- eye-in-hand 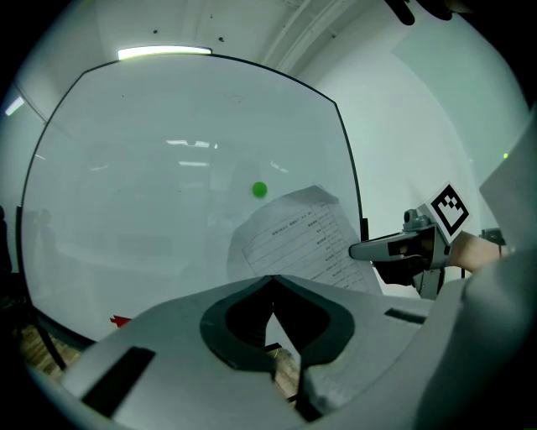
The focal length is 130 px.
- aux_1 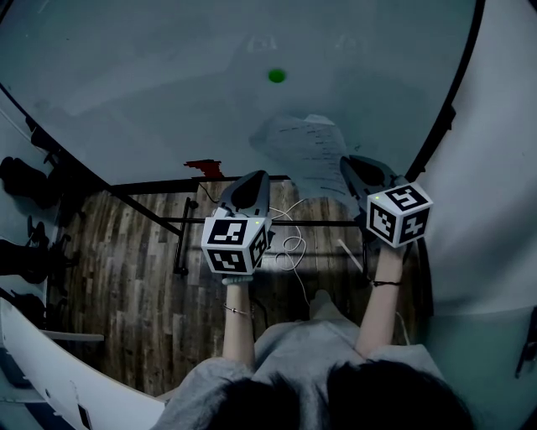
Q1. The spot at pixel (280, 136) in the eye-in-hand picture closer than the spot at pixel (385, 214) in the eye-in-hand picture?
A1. yes

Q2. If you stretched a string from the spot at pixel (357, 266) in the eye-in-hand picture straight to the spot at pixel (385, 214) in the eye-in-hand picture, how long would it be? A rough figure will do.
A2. 0.77 m

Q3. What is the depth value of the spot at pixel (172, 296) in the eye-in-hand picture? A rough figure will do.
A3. 0.16 m

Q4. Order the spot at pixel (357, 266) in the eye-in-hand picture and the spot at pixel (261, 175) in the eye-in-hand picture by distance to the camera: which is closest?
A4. the spot at pixel (357, 266) in the eye-in-hand picture

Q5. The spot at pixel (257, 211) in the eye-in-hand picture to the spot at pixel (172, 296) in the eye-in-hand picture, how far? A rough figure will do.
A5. 0.22 m

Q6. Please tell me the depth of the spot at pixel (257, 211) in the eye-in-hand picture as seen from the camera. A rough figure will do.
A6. 0.24 m

